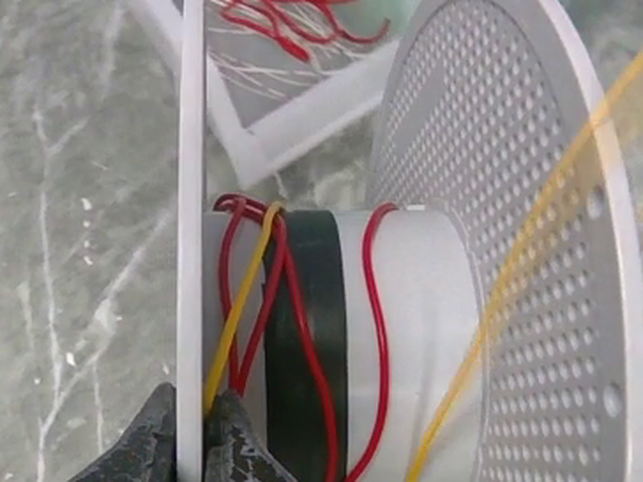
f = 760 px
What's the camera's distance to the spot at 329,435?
~6.4 inches.
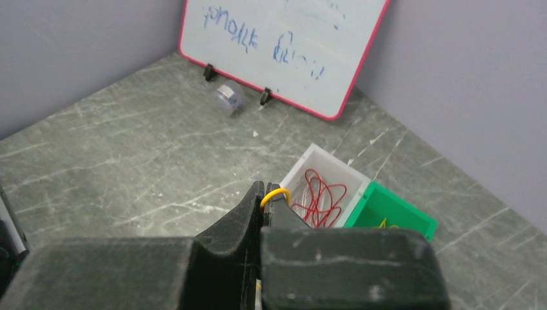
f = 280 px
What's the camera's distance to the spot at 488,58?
~17.2 inches.
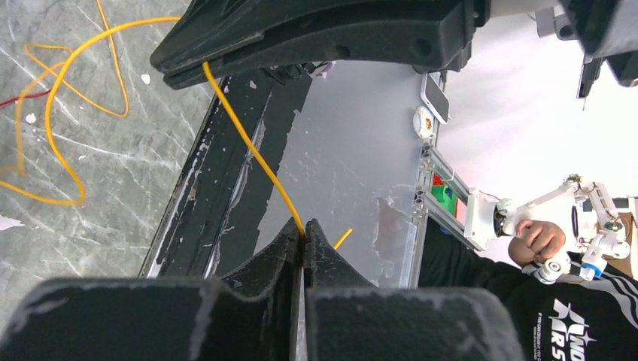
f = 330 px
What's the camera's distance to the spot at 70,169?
~11.4 inches.
